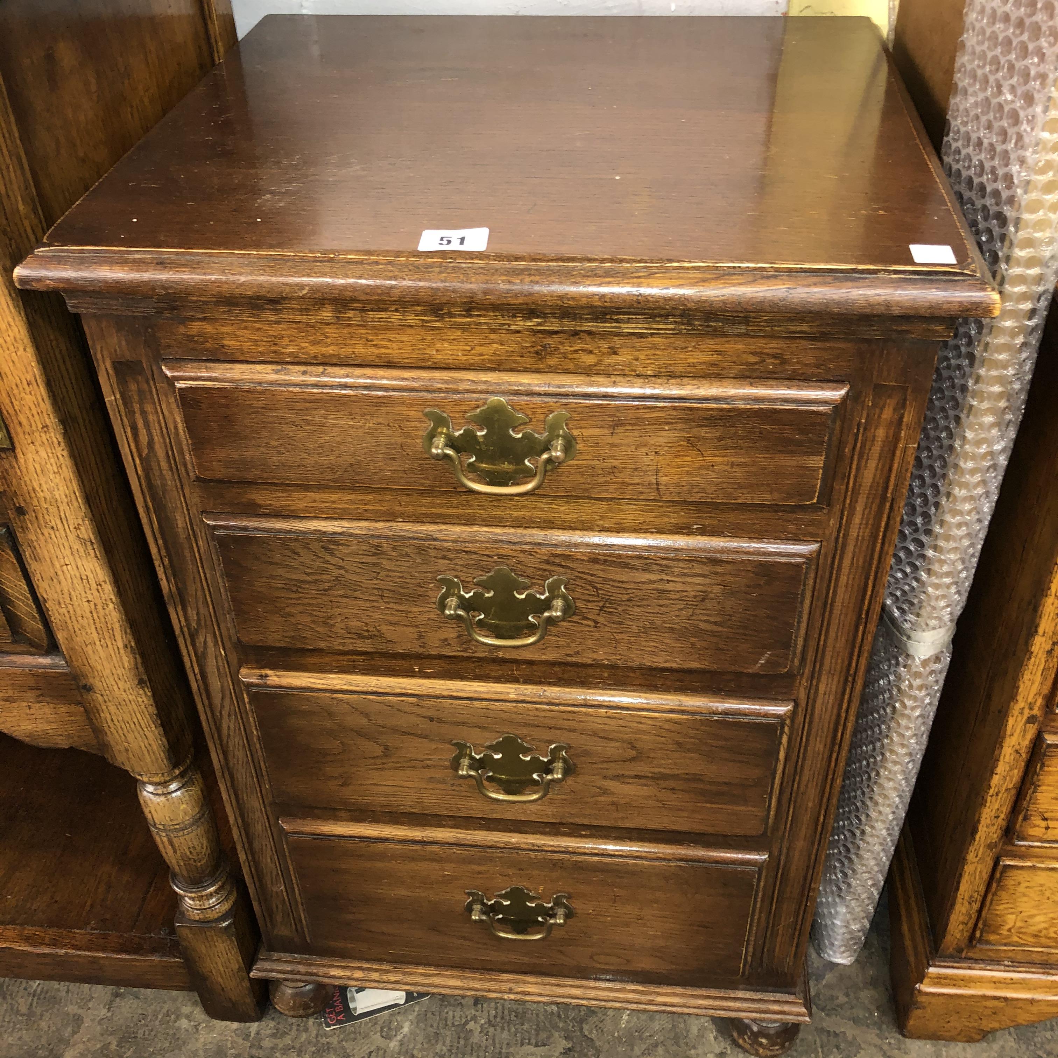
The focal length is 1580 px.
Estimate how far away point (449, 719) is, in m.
1.042
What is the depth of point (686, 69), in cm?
107.3
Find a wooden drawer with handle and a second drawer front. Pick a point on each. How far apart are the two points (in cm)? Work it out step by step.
Wooden drawer with handle: at (509, 434), depth ≈ 89.0 cm
Second drawer front: at (594, 569), depth ≈ 95.1 cm
Offset across the image ≈ 9.3 cm
Depth offset = 95.1 - 89.0 = 6.1 cm
Distance = sqrt(offset across the image^2 + depth offset^2) = sqrt(9.3^2 + 6.1^2) = 11.1 cm
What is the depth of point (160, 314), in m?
0.879
